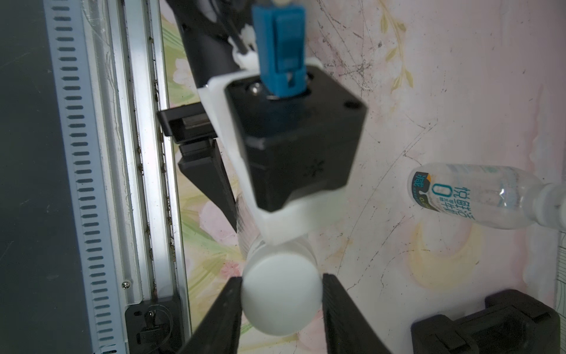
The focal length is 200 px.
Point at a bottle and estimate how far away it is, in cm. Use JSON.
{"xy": [498, 196], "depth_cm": 21.8}
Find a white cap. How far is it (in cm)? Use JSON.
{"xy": [281, 286], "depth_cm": 9.1}
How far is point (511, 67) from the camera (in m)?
0.35
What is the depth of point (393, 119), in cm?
32.5
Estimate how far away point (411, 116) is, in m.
0.33
